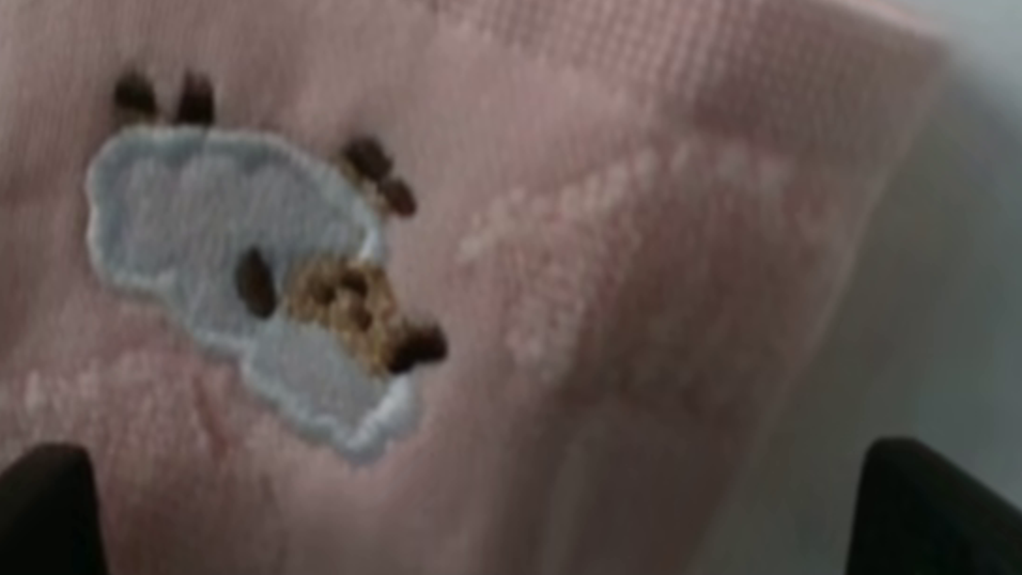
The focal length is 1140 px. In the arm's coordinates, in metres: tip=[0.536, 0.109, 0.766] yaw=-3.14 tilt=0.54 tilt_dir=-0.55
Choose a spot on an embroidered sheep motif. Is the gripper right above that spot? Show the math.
Embroidered sheep motif: at (269, 282)
Spot straight below the gripper: (473, 461)
Gap right in the picture ≈ -0.021 m
Gap up in the picture ≈ 0.019 m
Picture right, in the arm's axes = (cos(yaw), sin(yaw)) = (cos(-3.14), sin(-3.14)) = (-1.000, -0.002)
Picture up, in the arm's axes = (-sin(yaw), cos(yaw)) = (0.002, -1.000)
Move = gap right * picture right + gap up * picture up = -0.021 * (-1.000, -0.002) + 0.019 * (0.002, -1.000) = (0.021, -0.019) m
Target = tip + move = (0.536, 0.109) + (0.021, -0.019) = (0.557, 0.090) m
Length of the move = sqrt(0.021^2 + (-0.019)^2) = 0.028 m
Lined up (within 0.02 m)? 0.028 >= 0.02, so no
